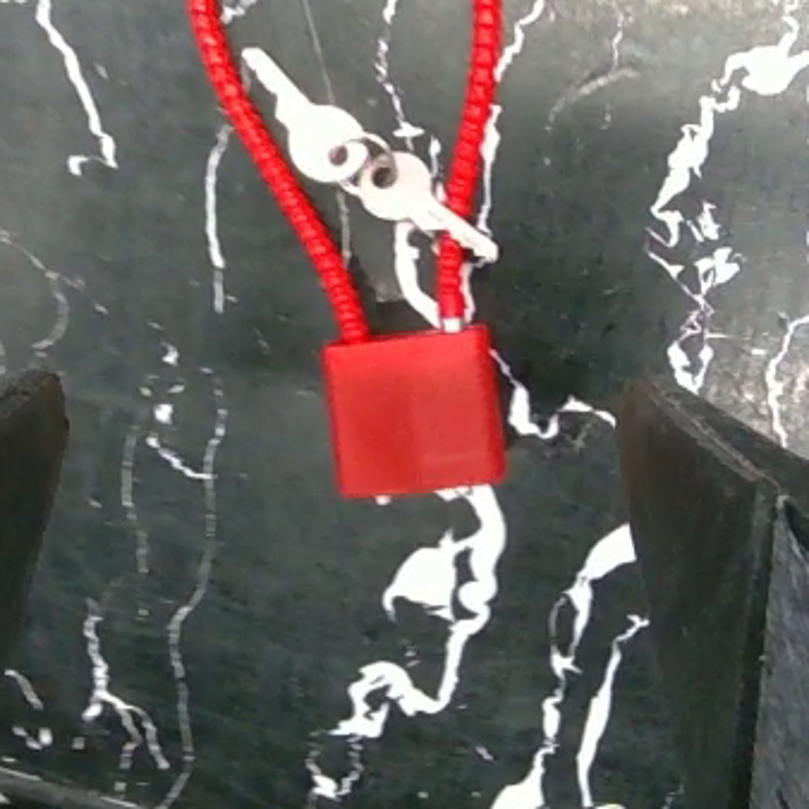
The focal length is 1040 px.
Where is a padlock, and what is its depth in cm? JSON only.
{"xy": [412, 393], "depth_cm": 20.2}
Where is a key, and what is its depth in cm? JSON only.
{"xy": [391, 190], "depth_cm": 21.1}
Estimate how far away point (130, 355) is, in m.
0.23
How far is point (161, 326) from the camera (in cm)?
23.0
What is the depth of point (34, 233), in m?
0.23
